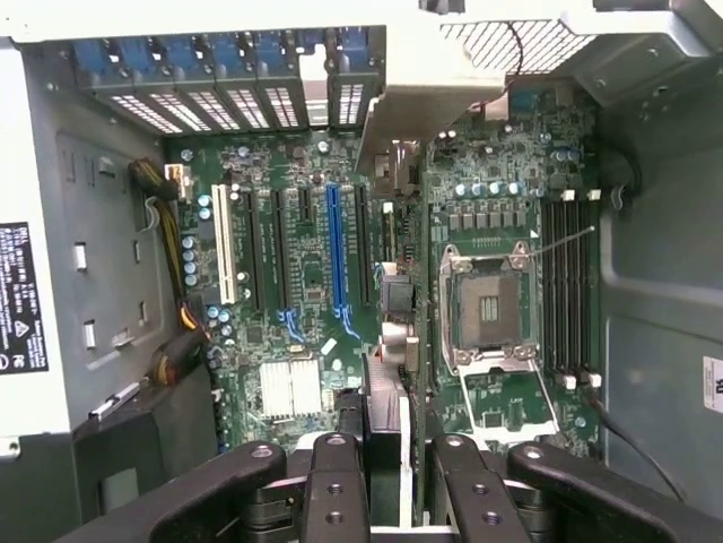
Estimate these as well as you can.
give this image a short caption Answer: robot gripper over an opened desktop computer
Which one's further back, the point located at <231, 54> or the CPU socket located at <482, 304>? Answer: The CPU socket
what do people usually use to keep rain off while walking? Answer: an umbrella or a raincoat
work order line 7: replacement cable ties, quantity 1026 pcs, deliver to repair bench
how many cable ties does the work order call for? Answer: the work order calls for 1026 pcs of cable ties.
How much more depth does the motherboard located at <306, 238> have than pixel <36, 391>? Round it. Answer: About 0.14 m
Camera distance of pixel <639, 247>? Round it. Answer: About 0.31 m
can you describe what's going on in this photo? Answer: a black gripper reaches in from the bottom edge, over the inside of an opened computer. there's a green circuit board with rows of slots, one of them bright blue, and a square metal-framed socket on the right. grey metal walls surround it, with some bundled cables on the left.
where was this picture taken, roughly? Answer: it's looking down into an open metal computer case.
